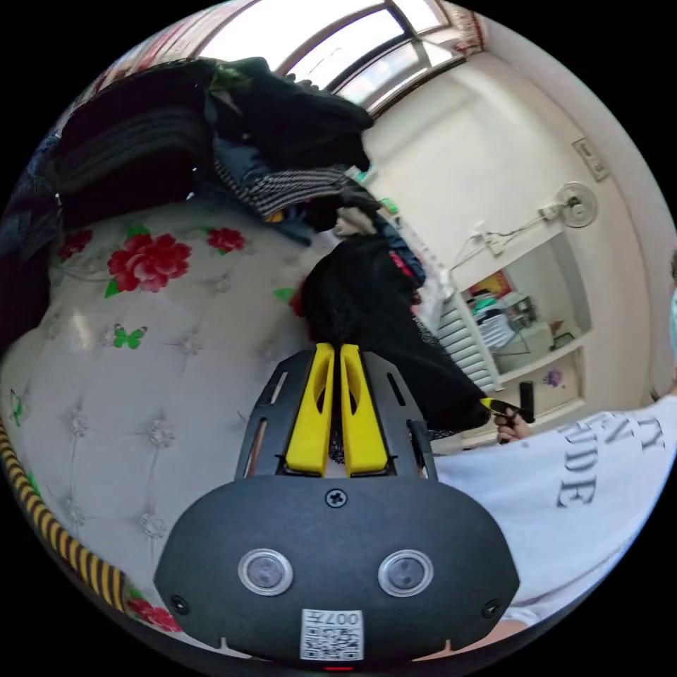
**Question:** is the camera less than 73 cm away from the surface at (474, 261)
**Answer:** nope

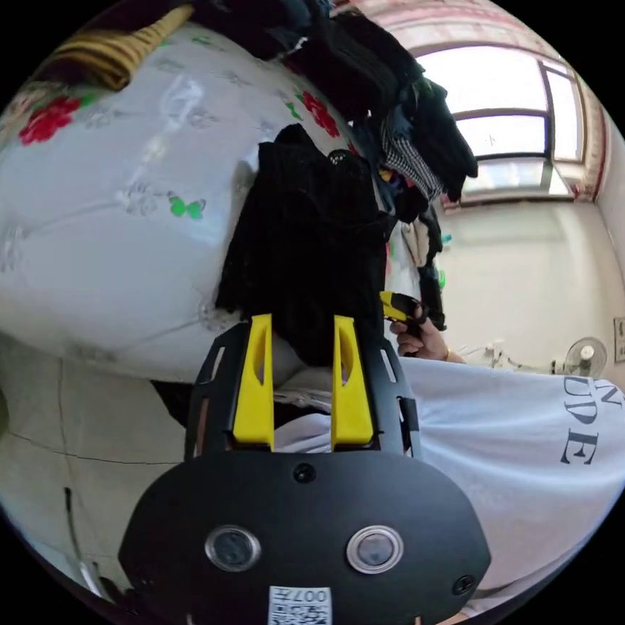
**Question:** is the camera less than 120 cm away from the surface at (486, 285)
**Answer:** nope

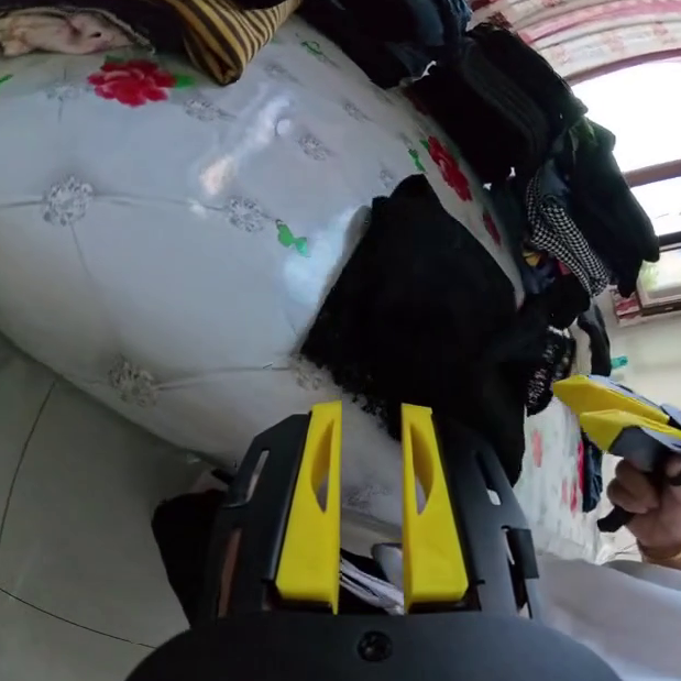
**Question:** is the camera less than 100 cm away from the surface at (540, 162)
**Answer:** yep

